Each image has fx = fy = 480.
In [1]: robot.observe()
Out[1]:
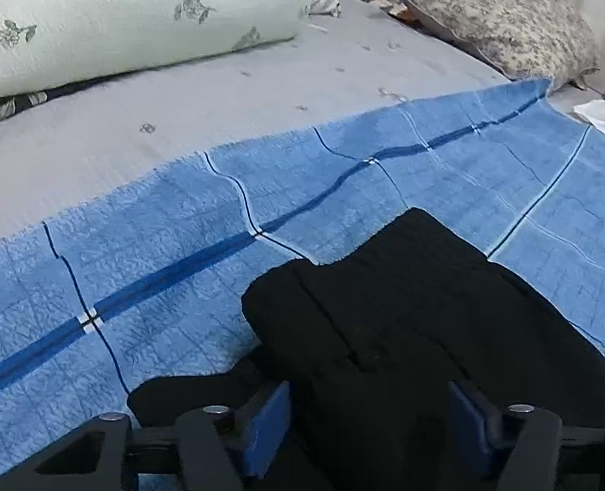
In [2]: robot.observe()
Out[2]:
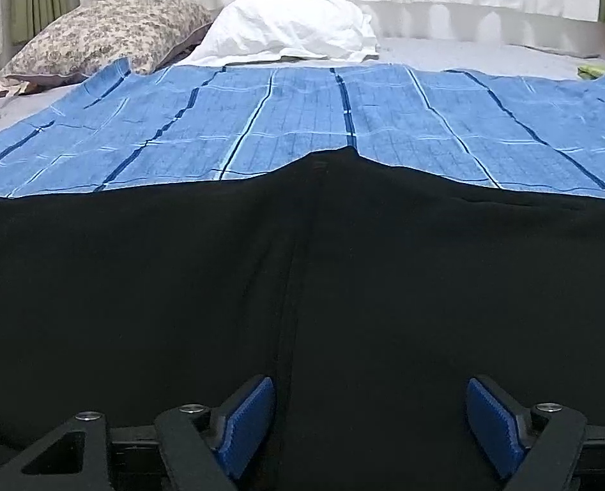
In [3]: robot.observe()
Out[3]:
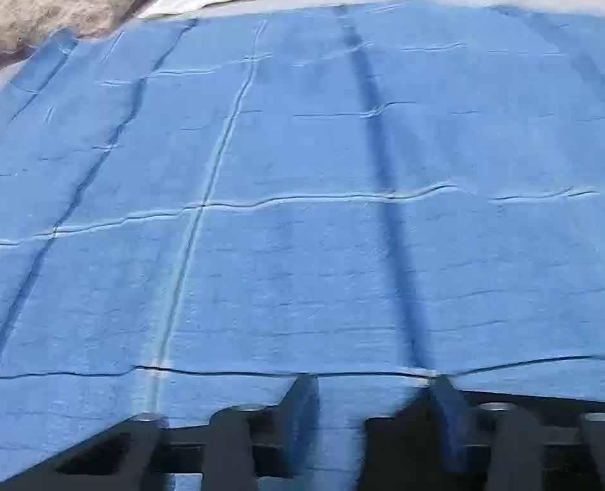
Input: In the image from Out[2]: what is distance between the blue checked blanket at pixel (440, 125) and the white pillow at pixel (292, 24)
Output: 71.6 cm
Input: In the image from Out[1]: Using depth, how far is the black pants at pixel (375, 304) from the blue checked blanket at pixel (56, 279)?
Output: 13.4 cm
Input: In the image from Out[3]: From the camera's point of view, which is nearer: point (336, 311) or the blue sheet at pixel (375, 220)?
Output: point (336, 311)
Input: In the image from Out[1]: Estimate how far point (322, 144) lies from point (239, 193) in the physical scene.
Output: 10.0 cm
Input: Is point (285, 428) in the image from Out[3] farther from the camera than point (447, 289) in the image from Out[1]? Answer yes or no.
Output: no
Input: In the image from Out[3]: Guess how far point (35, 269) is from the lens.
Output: 25.1 cm
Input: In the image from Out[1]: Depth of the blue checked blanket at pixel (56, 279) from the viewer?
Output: 18.1 cm
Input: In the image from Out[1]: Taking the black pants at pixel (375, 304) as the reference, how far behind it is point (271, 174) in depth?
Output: 9.9 cm
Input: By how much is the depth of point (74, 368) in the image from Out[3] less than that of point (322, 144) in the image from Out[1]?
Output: 14.7 cm
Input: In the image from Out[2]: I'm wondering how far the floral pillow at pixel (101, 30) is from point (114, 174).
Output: 85.5 cm
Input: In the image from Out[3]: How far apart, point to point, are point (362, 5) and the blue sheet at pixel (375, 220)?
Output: 41.8 cm
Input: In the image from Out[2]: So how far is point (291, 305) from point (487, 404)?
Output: 10.5 cm
